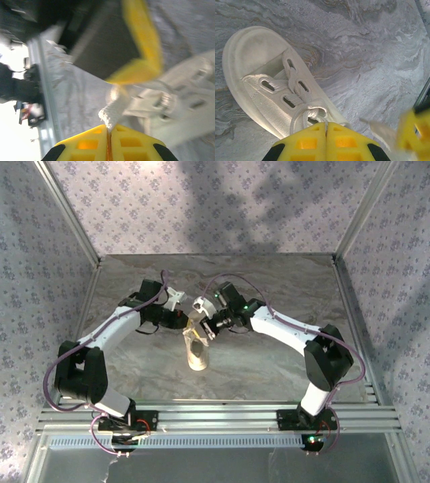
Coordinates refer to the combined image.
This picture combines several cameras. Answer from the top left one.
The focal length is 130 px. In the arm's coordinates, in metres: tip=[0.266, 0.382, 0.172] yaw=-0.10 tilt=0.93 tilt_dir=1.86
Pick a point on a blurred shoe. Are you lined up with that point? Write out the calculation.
Blurred shoe: pixel (188, 100)
Spot straight below the gripper: (150, 132)
Error right in the image ≈ 0.059 m
Error up in the image ≈ 0.030 m
Image right, in the arm's axes = (cos(yaw), sin(yaw)) = (cos(-0.10), sin(-0.10)) = (0.995, -0.100)
Image up, in the arm's axes = (-sin(yaw), cos(yaw)) = (0.100, 0.995)
Move = error right × image right + error up × image up = 0.059 × (0.995, -0.100) + 0.030 × (0.100, 0.995) = (0.062, 0.024) m
Goal = tip + move = (0.266, 0.382) + (0.062, 0.024) = (0.328, 0.406) m
Length of the move = √(0.062² + 0.024²) = 0.066 m
Lined up (within 0.02 m)? 0.066 ≥ 0.02, so no
